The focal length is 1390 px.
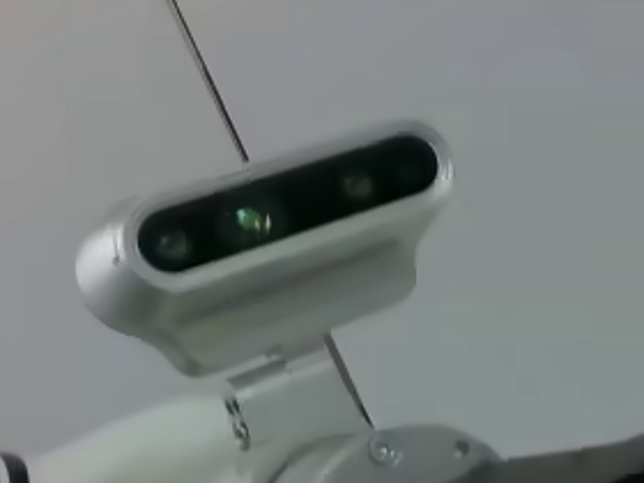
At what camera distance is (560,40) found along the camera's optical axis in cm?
74.9

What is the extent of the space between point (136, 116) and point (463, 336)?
210 mm

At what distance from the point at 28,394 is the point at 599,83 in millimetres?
350

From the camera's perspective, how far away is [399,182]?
341mm

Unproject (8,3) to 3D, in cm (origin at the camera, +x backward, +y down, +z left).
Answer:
(-74.2, -11.9, 15.7)

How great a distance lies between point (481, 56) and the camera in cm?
75.0

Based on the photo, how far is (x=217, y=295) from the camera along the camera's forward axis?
0.33 m

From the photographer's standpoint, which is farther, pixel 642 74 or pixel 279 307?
pixel 642 74

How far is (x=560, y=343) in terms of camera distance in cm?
76.8

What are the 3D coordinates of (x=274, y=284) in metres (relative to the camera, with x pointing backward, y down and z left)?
(-0.336, 0.010, 0.011)

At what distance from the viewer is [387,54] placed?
2.458 feet

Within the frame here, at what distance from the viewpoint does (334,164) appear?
338 mm

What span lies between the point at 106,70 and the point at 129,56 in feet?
0.04

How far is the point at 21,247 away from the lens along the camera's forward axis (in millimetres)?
756

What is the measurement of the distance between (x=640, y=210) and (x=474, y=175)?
94 mm

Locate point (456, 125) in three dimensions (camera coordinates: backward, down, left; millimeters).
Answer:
(-754, -63, -72)

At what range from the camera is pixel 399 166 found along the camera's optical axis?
1.121 ft

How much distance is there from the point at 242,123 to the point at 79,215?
0.10 metres

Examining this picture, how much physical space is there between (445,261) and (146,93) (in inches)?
7.10
